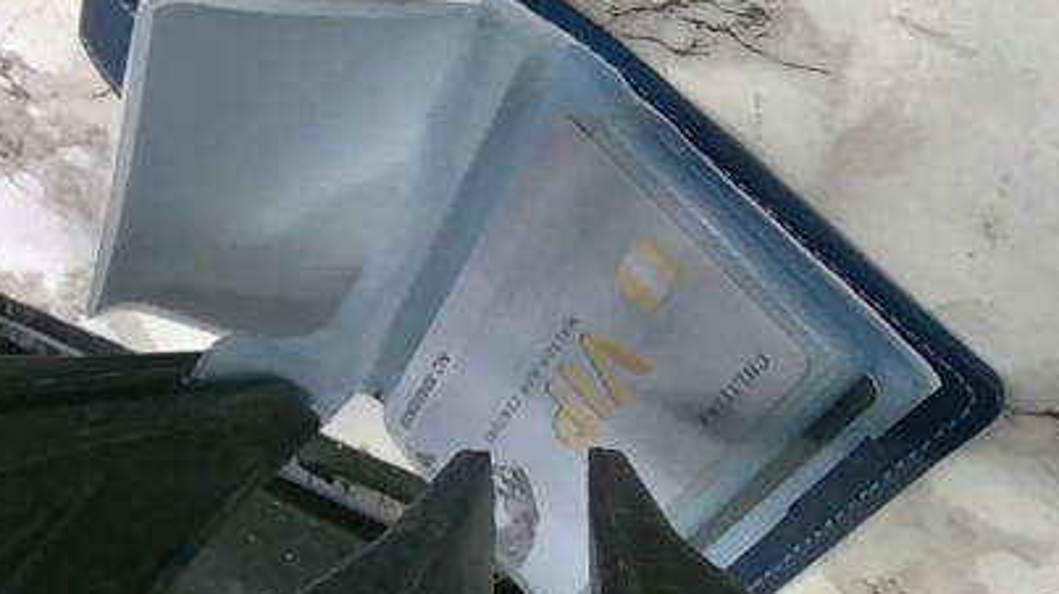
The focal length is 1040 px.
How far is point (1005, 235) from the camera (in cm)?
13.7
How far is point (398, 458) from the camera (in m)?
0.24
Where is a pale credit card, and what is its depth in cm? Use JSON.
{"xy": [587, 332], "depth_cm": 17.1}
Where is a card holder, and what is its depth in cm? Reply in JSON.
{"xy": [400, 174], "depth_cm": 17.9}
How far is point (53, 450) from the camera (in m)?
0.16
